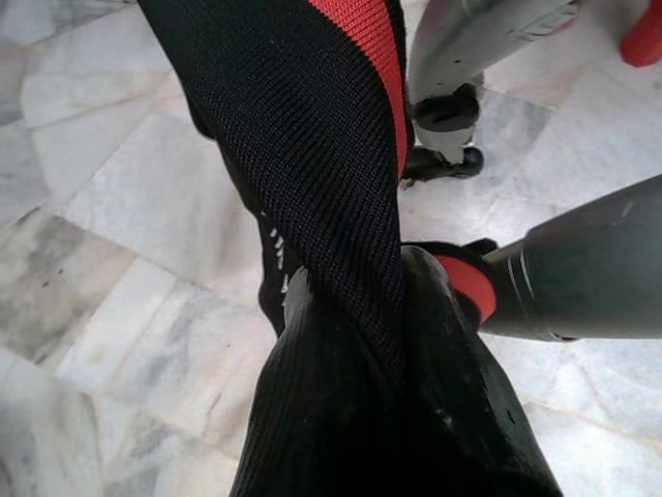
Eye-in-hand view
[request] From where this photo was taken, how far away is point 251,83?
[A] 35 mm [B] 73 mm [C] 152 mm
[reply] B
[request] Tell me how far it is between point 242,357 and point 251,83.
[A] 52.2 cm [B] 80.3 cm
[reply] B
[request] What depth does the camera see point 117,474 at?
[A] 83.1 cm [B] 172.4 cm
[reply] A
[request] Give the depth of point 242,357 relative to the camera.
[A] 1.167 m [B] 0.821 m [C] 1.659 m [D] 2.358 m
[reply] B
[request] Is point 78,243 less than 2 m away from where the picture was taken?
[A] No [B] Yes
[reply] B
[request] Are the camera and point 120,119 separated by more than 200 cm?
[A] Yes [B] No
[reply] B
